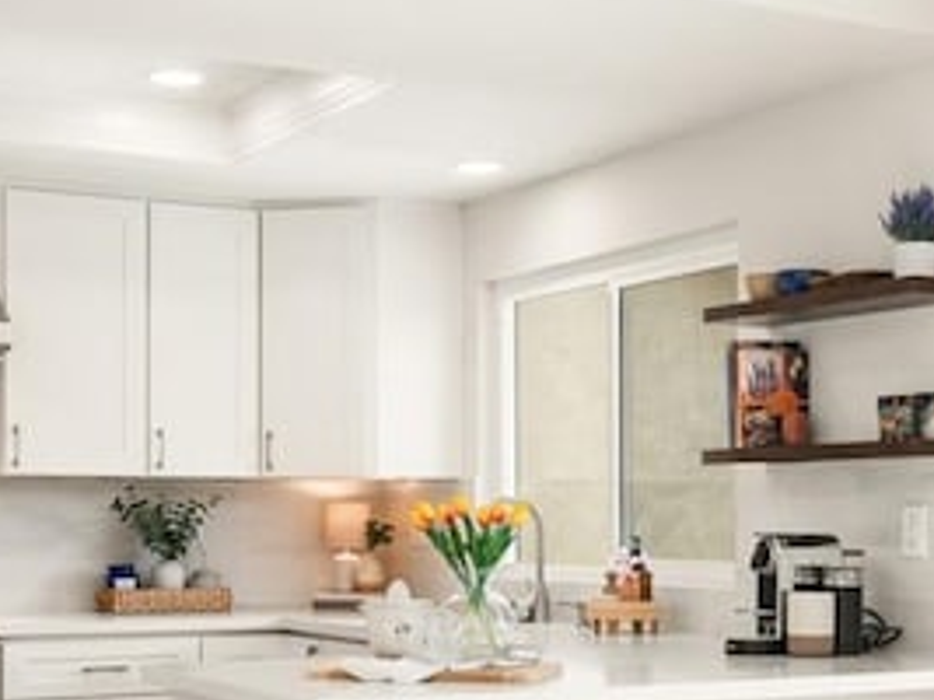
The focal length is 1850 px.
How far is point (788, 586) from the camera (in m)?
4.285
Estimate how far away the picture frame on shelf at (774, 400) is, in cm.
466.8
